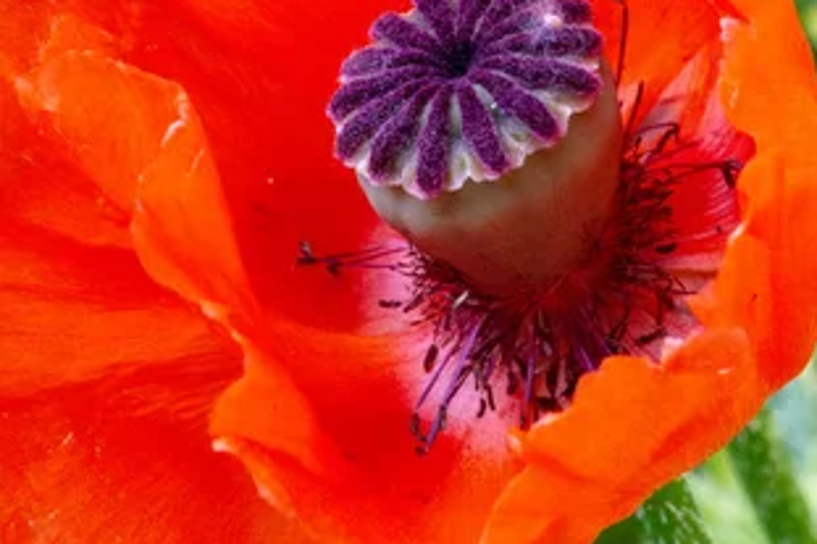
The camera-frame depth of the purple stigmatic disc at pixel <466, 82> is 28 cm.
